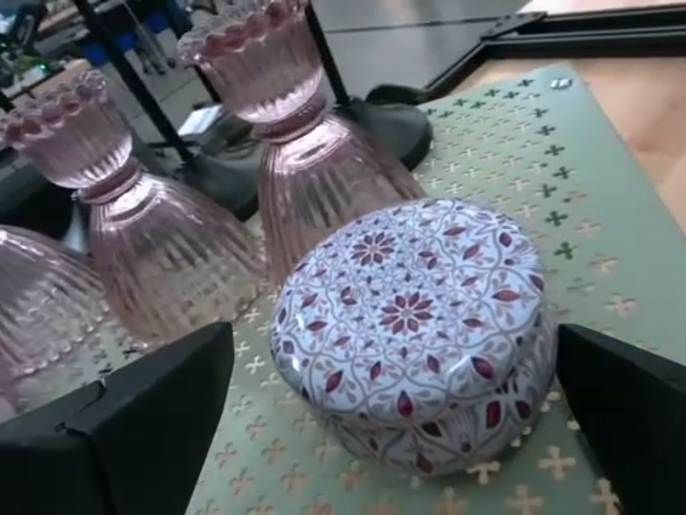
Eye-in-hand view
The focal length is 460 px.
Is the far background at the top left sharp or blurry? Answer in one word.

Blurry

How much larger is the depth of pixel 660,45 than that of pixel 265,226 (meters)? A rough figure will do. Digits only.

0.27

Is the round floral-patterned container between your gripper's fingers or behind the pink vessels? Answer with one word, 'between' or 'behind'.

Between

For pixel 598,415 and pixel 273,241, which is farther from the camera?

pixel 273,241

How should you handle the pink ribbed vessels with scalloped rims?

Grip them gently and keep them from knocking together, since they look like glass and could break.

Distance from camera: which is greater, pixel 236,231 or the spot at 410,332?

pixel 236,231

